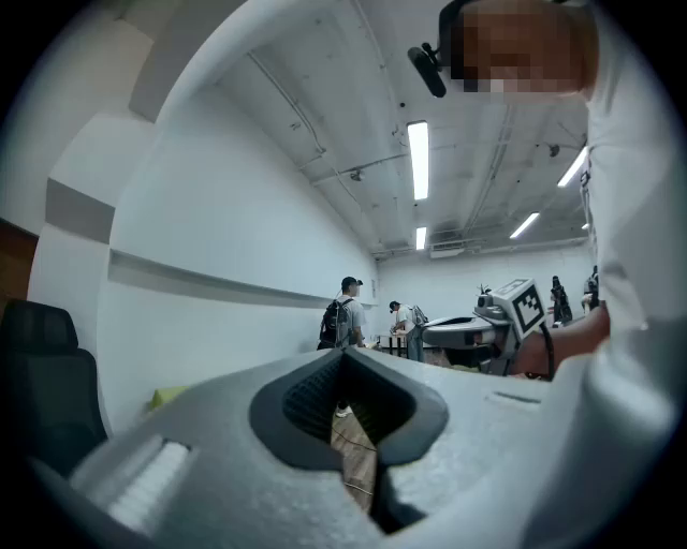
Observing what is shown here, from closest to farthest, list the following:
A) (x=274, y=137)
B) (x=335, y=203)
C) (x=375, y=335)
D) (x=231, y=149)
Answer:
1. (x=231, y=149)
2. (x=274, y=137)
3. (x=335, y=203)
4. (x=375, y=335)

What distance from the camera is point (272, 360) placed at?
4.545 feet

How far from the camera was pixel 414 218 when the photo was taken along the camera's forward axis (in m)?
3.369

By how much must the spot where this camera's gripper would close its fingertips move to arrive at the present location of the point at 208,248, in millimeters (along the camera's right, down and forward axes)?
(-880, -213, 761)

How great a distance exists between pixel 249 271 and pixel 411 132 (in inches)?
75.18

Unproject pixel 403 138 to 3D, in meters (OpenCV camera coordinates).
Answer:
(0.732, -1.641, 1.581)

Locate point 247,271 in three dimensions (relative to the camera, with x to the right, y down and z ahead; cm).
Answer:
(-73.6, -0.7, 114.3)

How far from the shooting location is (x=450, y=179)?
2230 millimetres

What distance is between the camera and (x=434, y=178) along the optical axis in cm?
226.2

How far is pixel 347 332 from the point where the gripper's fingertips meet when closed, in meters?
1.681

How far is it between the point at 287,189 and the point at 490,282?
224.66 inches

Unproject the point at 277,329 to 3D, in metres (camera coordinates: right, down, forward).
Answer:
(-0.662, 0.577, 1.519)

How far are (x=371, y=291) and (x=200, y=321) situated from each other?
395.6 cm

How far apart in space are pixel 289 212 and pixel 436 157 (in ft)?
7.195

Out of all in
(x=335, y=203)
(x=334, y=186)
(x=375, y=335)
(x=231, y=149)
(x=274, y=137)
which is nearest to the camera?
(x=231, y=149)

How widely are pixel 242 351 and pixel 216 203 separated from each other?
3.806 ft

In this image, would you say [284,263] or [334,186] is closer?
[284,263]

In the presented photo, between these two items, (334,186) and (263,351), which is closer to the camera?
(263,351)

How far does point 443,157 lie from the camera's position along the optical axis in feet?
6.032

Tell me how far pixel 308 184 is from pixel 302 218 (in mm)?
591

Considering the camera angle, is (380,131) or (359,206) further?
(359,206)

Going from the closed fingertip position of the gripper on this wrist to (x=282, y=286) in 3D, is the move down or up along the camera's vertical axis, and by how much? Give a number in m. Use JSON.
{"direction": "down", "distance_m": 0.081}

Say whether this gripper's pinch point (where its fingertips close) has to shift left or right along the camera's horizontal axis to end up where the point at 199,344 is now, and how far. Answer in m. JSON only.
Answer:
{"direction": "left", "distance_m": 0.992}

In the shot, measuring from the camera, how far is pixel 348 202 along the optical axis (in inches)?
103.80

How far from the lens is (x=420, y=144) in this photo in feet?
4.209

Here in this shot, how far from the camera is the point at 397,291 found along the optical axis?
492.4 centimetres

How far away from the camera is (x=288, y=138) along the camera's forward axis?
144.9 cm
